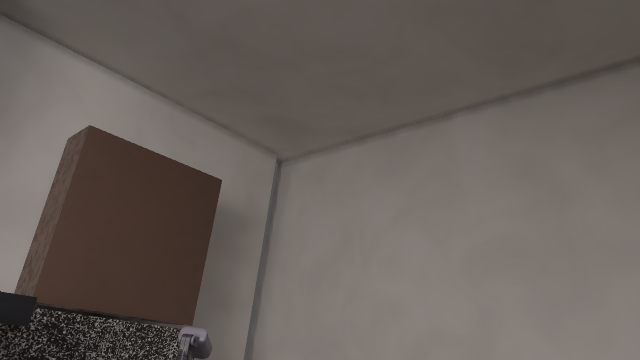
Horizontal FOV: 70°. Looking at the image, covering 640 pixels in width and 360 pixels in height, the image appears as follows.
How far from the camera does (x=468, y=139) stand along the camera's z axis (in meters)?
2.15

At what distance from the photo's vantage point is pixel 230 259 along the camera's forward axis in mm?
2583

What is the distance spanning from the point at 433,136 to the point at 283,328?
4.313ft

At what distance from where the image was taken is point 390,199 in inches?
92.25

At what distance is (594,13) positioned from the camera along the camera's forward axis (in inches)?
61.44

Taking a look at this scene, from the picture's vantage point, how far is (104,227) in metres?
1.82

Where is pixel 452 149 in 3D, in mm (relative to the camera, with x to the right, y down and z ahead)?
(629, -145, 2190)

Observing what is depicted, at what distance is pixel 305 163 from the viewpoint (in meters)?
2.91

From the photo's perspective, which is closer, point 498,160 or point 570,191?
point 570,191

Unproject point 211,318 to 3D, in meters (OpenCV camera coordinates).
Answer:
(-0.573, 0.731, 2.433)

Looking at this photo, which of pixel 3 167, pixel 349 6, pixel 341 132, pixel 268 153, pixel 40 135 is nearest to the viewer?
pixel 349 6

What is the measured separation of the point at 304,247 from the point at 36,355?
141.3cm

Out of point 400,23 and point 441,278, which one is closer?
point 400,23

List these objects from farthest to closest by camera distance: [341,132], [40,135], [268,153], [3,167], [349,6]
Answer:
[268,153], [341,132], [40,135], [3,167], [349,6]

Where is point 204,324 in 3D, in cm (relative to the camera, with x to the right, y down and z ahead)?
(-60.0, 75.1, 239.7)

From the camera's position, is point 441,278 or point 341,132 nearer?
point 441,278

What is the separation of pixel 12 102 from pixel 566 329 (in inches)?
91.46

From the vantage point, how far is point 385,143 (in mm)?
2500

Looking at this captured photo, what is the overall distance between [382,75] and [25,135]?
154.0 centimetres

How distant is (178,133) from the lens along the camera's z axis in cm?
247.5

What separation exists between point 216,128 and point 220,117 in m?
0.10

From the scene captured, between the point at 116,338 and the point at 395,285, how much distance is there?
119.9cm

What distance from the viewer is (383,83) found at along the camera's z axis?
209.1 centimetres
